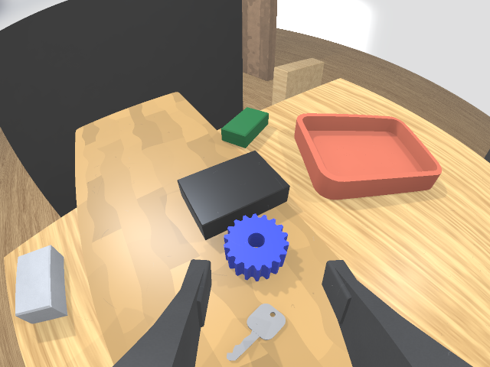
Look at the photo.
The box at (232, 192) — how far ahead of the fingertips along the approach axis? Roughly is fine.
9 cm
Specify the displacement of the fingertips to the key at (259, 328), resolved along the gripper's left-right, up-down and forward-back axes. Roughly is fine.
0 cm to the left, 5 cm down, 1 cm forward
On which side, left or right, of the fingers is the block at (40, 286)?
left
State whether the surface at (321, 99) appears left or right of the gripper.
right
